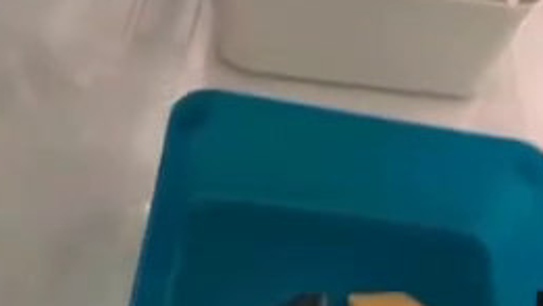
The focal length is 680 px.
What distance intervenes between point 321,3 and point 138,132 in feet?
0.401

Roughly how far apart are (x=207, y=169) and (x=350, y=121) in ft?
0.254

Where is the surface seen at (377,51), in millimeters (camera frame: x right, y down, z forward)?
(65, -61, 407)

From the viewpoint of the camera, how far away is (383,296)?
32.1cm

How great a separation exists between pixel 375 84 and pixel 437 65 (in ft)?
0.137

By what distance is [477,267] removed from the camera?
13.79 inches

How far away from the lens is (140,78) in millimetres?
414

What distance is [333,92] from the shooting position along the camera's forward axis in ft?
1.410

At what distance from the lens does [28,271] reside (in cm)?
32.1

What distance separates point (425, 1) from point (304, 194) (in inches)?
4.99

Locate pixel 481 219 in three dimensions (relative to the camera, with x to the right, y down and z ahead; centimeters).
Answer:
(11.5, 3.6, 35.4)

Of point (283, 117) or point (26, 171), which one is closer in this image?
point (283, 117)

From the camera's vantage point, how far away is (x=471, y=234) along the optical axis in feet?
1.181

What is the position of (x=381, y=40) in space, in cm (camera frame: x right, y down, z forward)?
(6.6, -6.6, 40.0)

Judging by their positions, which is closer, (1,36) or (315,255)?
(315,255)

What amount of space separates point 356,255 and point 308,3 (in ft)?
0.461

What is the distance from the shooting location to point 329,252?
0.346 meters

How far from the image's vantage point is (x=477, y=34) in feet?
1.287

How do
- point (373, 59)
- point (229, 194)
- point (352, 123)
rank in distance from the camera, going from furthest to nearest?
1. point (373, 59)
2. point (229, 194)
3. point (352, 123)

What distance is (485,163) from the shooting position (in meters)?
0.330

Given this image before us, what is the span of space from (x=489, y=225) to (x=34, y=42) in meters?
0.281

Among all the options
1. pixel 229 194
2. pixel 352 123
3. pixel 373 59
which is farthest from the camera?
pixel 373 59

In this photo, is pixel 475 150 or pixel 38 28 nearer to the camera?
pixel 475 150
